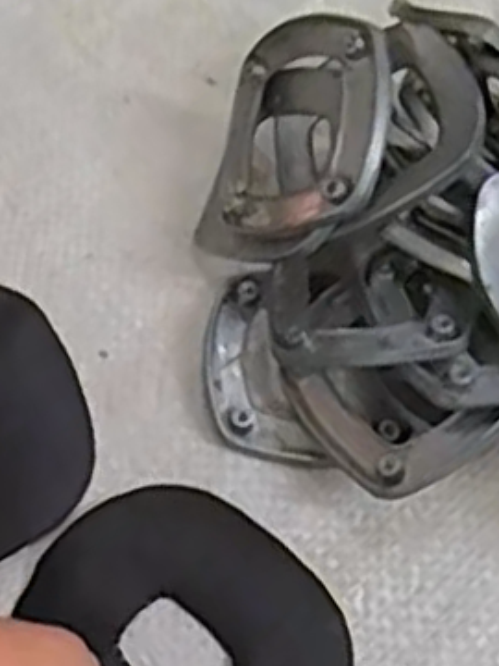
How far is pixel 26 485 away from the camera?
297 millimetres

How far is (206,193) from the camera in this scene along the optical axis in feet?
1.111

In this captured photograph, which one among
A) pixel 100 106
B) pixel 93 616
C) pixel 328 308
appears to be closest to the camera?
pixel 93 616

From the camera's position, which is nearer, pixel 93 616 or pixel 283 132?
pixel 93 616

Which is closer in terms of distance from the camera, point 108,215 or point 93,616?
point 93,616

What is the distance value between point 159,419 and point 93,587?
1.93 inches

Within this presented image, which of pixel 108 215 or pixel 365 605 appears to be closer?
pixel 365 605

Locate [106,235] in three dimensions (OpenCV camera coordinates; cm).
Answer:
(-4.4, -2.9, 33.1)

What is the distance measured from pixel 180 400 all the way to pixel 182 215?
2.38 inches

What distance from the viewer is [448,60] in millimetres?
294

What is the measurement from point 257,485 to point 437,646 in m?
0.060

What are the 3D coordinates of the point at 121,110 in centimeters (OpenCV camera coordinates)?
(-4.1, -7.2, 35.0)

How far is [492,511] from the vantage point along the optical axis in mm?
304

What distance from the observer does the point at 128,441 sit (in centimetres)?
30.5

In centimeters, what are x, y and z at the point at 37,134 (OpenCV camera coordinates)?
(-6.8, -6.3, 34.5)

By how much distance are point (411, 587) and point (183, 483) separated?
65 millimetres

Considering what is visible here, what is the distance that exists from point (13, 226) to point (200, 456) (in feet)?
0.298

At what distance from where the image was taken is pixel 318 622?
0.290 metres

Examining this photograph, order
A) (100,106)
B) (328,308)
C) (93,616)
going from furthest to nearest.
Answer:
(100,106)
(328,308)
(93,616)

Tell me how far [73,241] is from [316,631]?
131 millimetres

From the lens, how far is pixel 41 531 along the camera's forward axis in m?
0.292

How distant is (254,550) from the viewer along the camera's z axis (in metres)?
0.297

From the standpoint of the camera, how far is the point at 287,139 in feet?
1.050
